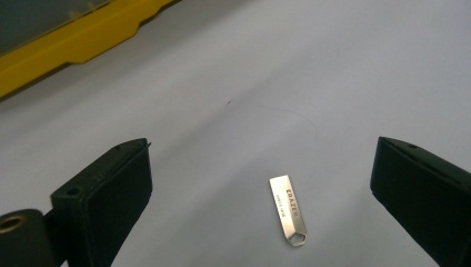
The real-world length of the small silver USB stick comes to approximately 38 millimeters.
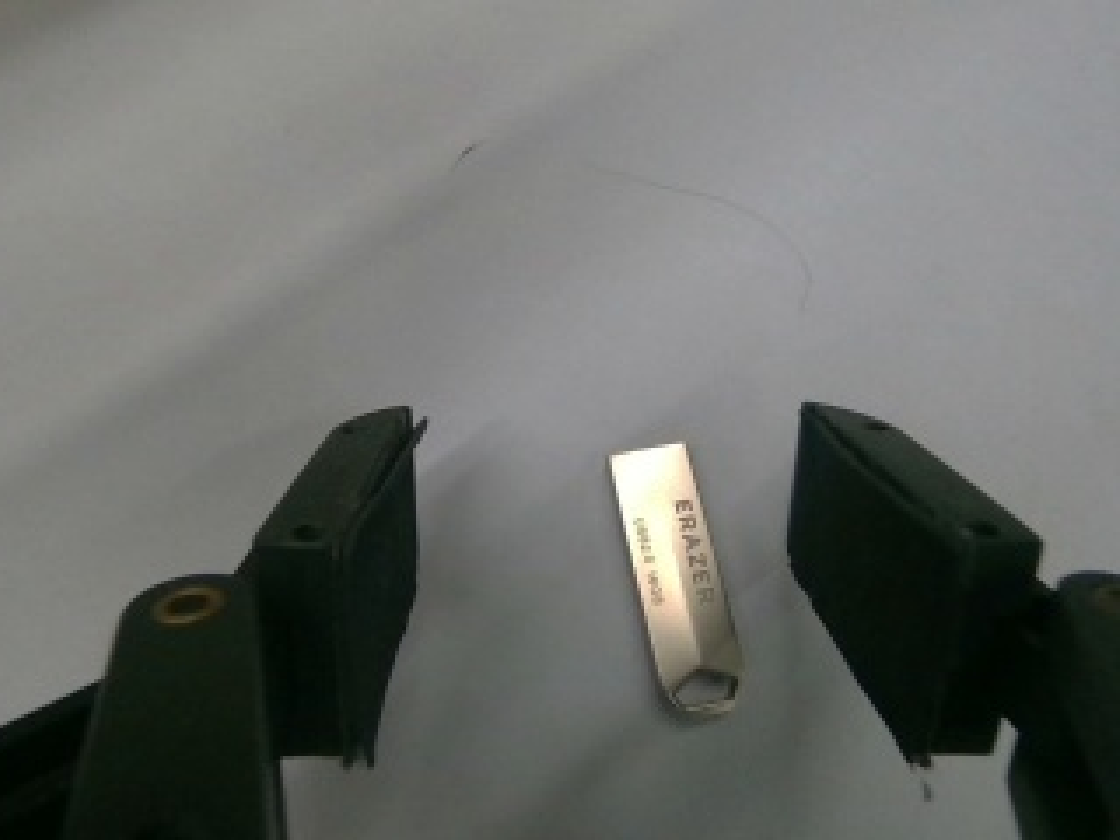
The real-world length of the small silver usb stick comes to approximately 38 millimeters.
